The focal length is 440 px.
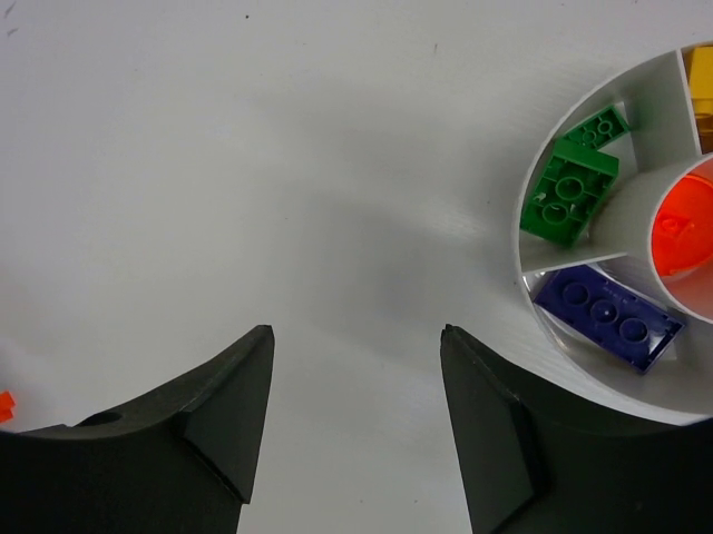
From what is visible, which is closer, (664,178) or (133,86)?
(664,178)

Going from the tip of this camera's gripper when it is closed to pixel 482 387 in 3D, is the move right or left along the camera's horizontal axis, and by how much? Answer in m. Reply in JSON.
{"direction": "right", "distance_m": 0.030}

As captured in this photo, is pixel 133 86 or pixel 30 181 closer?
pixel 133 86

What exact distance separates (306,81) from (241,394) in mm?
253

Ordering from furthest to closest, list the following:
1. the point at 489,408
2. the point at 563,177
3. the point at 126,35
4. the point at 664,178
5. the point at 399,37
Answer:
the point at 126,35
the point at 399,37
the point at 563,177
the point at 664,178
the point at 489,408

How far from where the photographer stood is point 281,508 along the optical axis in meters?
0.344

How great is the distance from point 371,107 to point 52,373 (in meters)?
0.369

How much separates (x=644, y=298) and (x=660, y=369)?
3.6cm

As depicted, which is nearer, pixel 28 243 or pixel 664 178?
pixel 664 178

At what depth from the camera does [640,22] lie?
0.803ft

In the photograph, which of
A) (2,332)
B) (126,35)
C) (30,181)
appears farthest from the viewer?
(2,332)

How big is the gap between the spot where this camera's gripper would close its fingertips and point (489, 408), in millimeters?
62

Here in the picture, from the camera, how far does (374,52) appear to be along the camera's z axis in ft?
0.942

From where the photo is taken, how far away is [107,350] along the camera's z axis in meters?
0.376

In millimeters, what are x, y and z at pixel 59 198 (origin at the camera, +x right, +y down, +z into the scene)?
(-263, -64, 373)

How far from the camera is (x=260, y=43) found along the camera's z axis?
1.012 ft

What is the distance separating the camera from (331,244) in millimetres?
310

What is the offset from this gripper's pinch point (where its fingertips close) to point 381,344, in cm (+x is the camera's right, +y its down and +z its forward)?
(1.5, 2.9, 15.8)

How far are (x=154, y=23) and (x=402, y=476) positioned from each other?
385mm

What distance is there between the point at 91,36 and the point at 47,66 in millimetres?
52

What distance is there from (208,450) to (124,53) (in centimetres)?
36.3

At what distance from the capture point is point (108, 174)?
1.168 ft

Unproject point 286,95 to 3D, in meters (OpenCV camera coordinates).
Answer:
(-0.055, -0.125, 0.307)

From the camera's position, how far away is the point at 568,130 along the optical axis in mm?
221

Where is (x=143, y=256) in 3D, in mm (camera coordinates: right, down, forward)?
(-180, -13, 355)

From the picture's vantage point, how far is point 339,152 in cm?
30.1

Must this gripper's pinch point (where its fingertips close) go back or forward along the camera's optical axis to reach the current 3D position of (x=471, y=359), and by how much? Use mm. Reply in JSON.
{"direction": "back", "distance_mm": 38}
